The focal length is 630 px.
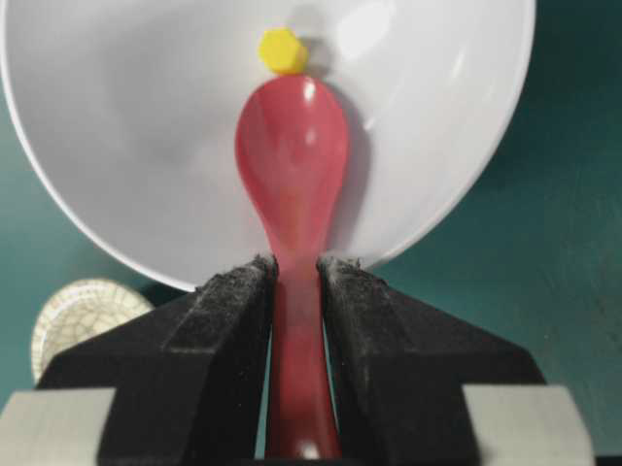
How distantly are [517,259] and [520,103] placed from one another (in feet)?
0.172

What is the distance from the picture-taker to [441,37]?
177 mm

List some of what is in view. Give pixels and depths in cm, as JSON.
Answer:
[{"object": "tiny yellow hexagonal prism block", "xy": [283, 50], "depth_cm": 20.1}]

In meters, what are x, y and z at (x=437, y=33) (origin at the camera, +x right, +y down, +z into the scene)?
(0.037, -0.059, 0.179)

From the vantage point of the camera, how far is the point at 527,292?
0.713 feet

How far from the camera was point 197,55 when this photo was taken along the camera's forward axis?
215mm

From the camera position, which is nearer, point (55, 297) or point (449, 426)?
point (449, 426)

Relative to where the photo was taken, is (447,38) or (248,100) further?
(248,100)

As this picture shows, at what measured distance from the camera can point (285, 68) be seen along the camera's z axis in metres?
0.202

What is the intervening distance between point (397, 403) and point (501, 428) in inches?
0.48

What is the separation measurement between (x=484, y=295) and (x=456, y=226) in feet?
0.086

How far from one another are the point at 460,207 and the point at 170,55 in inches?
4.37

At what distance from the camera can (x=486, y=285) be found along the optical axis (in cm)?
22.0

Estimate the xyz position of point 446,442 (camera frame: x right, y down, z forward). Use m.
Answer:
(0.016, 0.022, 0.071)

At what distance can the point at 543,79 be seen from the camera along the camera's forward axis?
20.4cm

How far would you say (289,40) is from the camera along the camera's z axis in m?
0.200

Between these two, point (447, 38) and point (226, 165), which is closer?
point (447, 38)

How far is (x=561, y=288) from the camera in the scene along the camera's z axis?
0.214 metres
